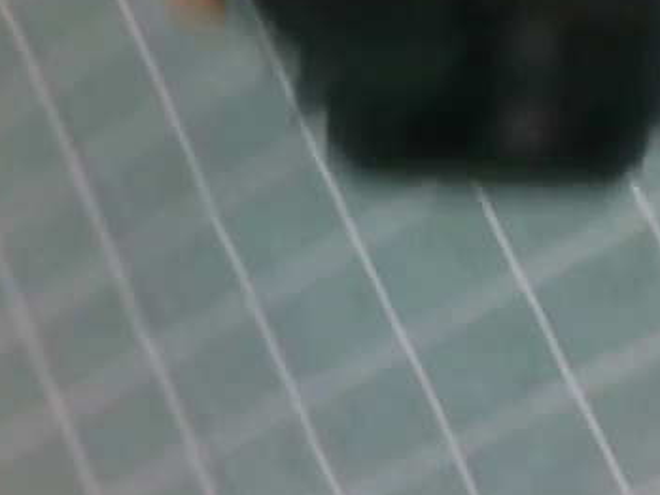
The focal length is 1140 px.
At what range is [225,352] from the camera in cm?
43.9

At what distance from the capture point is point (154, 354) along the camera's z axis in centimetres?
45.3

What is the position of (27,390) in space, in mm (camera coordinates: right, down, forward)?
(-123, 58, 476)

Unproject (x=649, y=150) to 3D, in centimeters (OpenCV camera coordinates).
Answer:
(10.7, -3.3, 37.9)

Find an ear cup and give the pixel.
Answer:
(502, 76)

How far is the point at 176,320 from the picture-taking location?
0.45 metres

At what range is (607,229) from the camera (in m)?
0.38

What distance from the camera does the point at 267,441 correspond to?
1.407 feet

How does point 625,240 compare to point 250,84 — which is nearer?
point 625,240

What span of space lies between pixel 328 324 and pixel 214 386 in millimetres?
53

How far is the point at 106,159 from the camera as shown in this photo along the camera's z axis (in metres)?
0.47

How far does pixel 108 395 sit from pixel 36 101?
0.417 ft

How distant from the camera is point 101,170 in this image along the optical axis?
0.47 m

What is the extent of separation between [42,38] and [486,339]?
0.23 metres

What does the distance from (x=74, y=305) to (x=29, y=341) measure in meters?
0.03

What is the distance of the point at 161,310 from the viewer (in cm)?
45.3

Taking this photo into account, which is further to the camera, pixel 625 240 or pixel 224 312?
pixel 224 312
